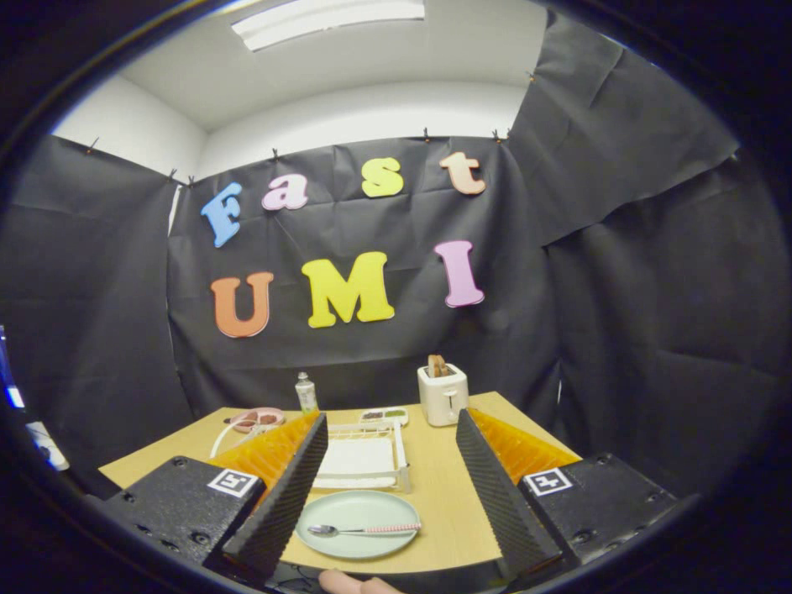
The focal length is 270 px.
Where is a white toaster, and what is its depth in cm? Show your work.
Pixel: (443, 395)
Edges: (420, 397), (468, 391)
Apparent size = √((468 - 420)² + (397 - 391)²) = 48 px
True size ≈ 13.3 cm
Depth = focal length × true size / apparent size = 270 × 13.3 / 48 = 74.8 cm
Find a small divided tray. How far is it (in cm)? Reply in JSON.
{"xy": [385, 414], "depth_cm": 82.7}
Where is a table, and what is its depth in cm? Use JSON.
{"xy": [451, 504], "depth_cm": 32.2}
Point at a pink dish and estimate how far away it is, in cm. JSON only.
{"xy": [258, 417], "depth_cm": 80.2}
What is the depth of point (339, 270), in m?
1.08
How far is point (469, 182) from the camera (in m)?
1.11
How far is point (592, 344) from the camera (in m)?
0.77
